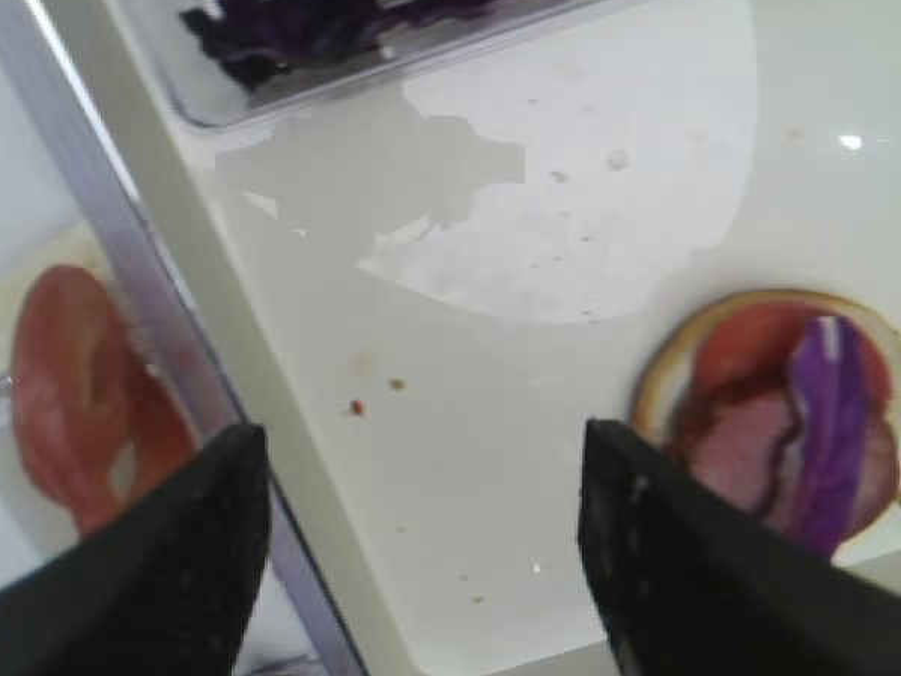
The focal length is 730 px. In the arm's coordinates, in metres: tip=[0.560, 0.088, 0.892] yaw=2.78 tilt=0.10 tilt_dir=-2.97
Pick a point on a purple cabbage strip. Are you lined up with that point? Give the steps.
Purple cabbage strip: pixel (829, 386)
Where the gripper would land: (391, 286)
Gap right in the image ≈ 0.115 m
Gap up in the image ≈ -0.019 m
Image right, in the arm's axes = (cos(yaw), sin(yaw)) = (cos(2.78), sin(2.78)) = (-0.935, 0.354)
Image up, in the arm's axes = (-sin(yaw), cos(yaw)) = (-0.354, -0.935)
Move = gap right × image right + gap up × image up = 0.115 × (-0.935, 0.354) + (-0.019) × (-0.354, -0.935) = (-0.101, 0.058) m
New position = tip + move = (0.560, 0.088) + (-0.101, 0.058) = (0.459, 0.146) m
Length of the move = √((-0.101)² + 0.058²) = 0.116 m
Lined up (within 0.02 m)? 0.116 ≥ 0.02, so no
